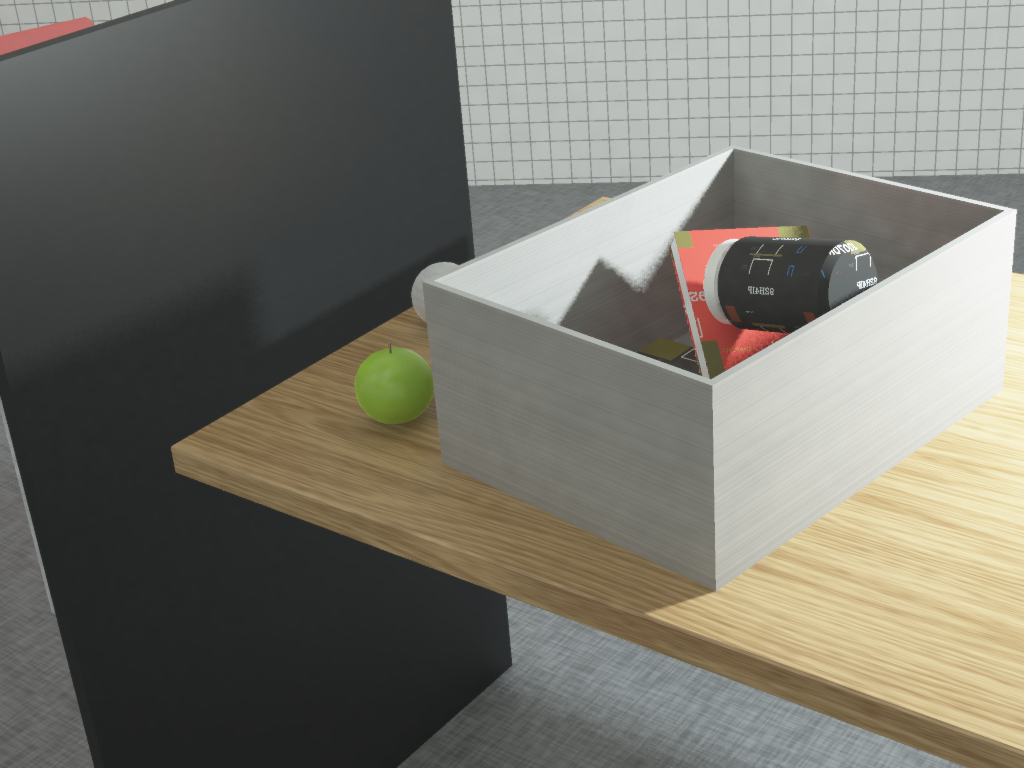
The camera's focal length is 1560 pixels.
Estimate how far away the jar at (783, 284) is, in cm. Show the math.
Physical size ~ 13.6 cm
Edges: (704, 282), (868, 288)
Apparent size = sqrt((868 - 704)**2 + (288 - 282)**2) = 164 px
Depth = focal length * physical size / apparent size = 1560 * 13.6 / 164 = 129.4 cm
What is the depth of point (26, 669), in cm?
246.4
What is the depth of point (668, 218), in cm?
145.5
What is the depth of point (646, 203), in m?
1.426
